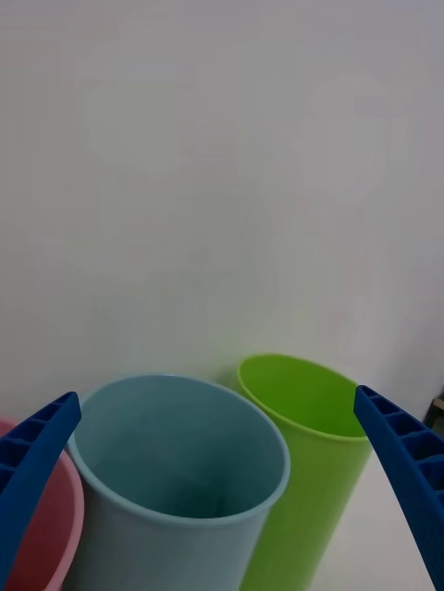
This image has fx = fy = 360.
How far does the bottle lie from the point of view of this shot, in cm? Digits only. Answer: not found
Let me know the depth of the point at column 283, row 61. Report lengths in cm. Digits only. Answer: 33.8
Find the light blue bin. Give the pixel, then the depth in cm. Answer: column 176, row 526, 20.0 cm
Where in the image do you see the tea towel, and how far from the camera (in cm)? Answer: tea towel not found
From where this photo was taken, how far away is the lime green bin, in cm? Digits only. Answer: 32.2
